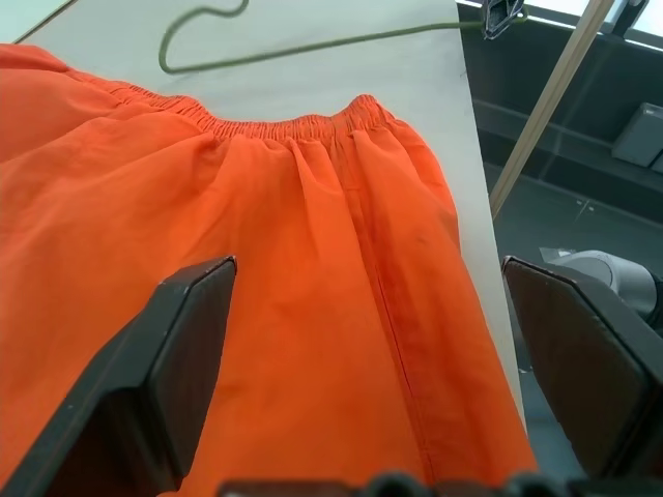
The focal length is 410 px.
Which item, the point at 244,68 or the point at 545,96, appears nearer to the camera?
the point at 244,68

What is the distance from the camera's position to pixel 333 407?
15.7 cm

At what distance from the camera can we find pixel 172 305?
73 mm

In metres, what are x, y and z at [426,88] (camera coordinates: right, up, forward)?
(0.081, 0.136, 0.341)

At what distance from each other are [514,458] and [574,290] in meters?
0.095

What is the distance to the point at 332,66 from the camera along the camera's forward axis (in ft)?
1.165

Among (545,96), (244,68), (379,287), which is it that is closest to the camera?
(379,287)

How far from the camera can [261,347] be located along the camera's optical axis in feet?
0.570

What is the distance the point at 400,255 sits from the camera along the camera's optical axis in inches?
7.70

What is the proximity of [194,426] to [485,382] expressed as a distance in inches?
4.81

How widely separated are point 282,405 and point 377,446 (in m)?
0.039

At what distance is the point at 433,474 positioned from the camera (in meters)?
0.149

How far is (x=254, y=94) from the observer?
32.1 centimetres

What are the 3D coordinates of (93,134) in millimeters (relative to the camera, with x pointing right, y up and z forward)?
(-131, 64, 223)

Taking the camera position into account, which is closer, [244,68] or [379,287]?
[379,287]

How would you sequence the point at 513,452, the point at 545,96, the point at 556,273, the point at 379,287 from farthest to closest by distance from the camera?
the point at 545,96 > the point at 379,287 > the point at 513,452 > the point at 556,273

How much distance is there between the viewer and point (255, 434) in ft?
0.504

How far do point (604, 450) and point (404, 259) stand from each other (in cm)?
13.2

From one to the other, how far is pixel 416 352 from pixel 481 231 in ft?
0.334

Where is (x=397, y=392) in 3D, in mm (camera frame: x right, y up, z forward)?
(26, -56, 159)

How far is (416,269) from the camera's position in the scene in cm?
19.1

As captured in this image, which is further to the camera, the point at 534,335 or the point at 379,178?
the point at 379,178

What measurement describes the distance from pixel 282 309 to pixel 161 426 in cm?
12.0
